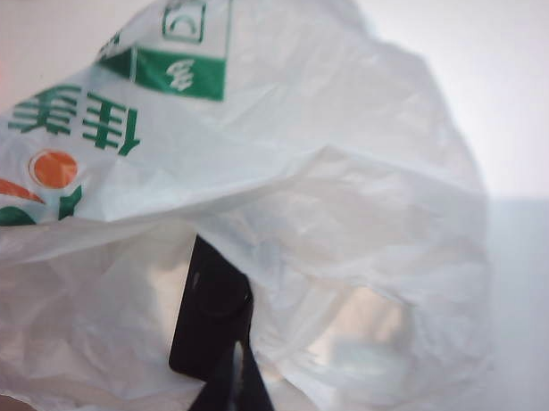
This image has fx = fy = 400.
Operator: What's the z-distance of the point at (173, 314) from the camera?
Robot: 35.4 centimetres.
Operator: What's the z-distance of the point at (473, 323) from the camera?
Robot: 20.3 centimetres.
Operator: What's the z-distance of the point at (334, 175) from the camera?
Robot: 20.5 centimetres.
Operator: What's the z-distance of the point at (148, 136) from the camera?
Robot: 20.3 centimetres.
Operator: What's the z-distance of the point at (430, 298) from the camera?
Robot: 20.2 centimetres.
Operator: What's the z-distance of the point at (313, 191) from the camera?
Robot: 21.5 centimetres.
